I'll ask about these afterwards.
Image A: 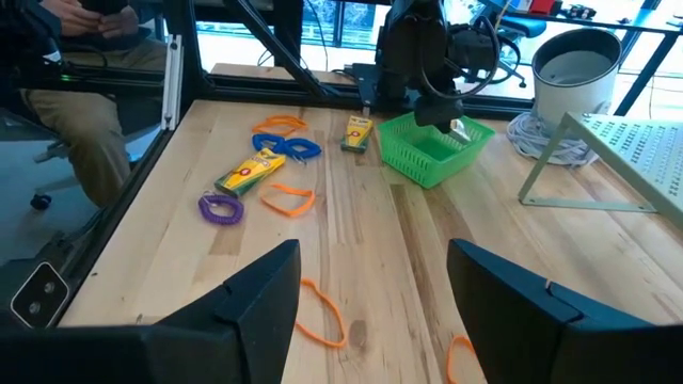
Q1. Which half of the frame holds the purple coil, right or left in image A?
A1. left

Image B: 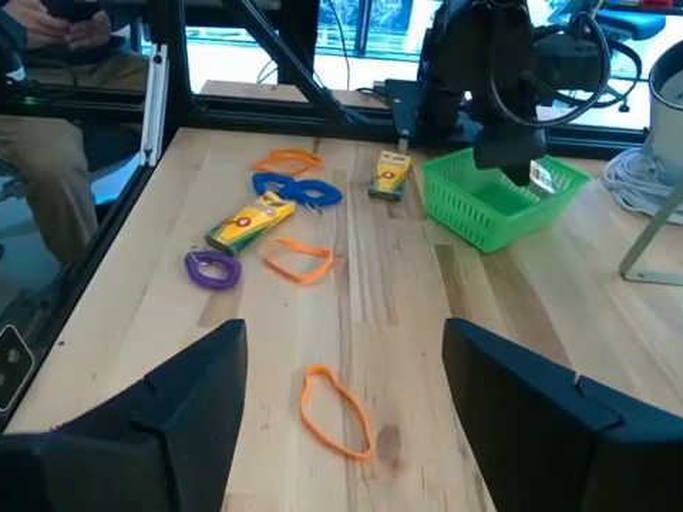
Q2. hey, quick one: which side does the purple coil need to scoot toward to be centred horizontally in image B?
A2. right

